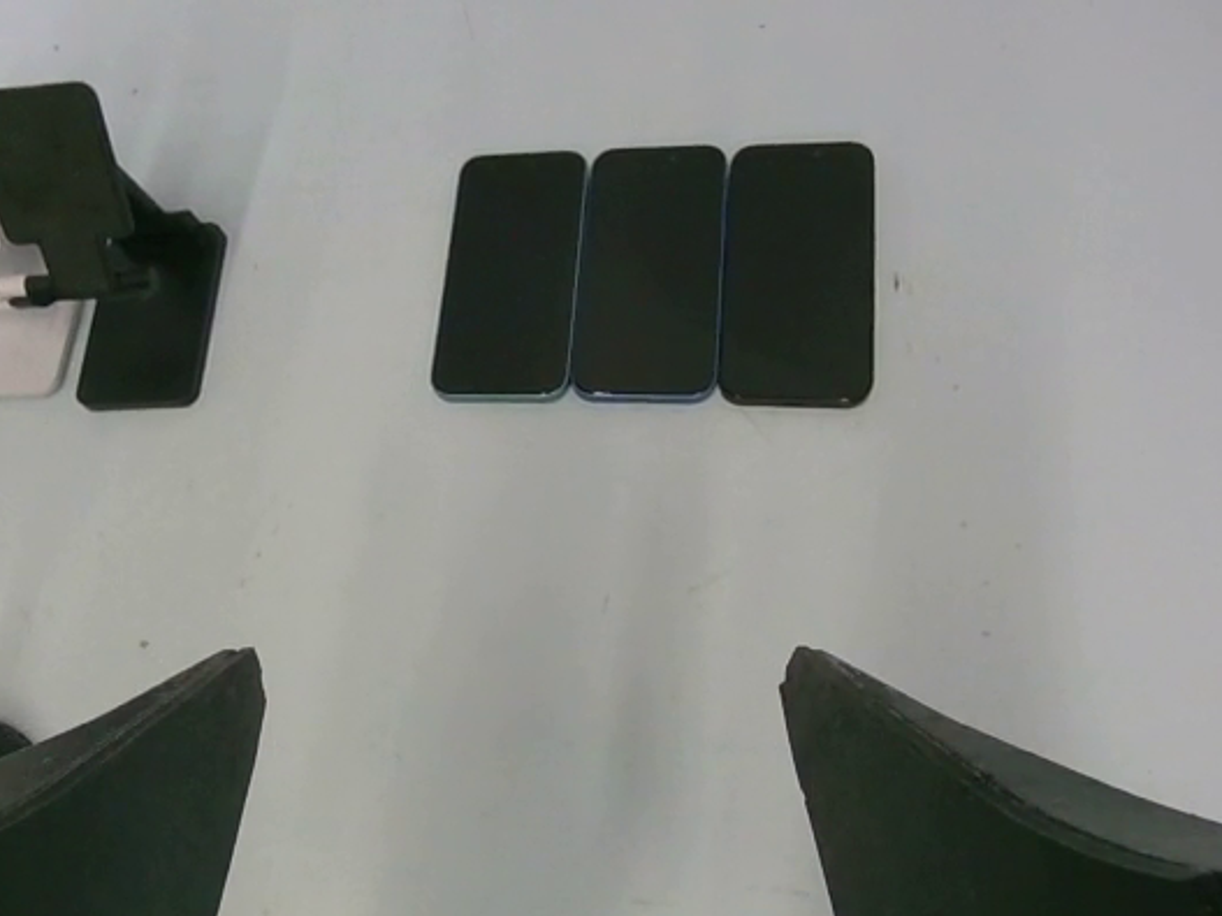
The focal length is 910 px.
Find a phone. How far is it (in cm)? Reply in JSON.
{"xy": [798, 249], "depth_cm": 44.0}
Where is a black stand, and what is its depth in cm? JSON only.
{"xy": [66, 172], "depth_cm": 41.3}
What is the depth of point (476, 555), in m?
0.429
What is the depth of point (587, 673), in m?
0.403
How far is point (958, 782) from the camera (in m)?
0.089
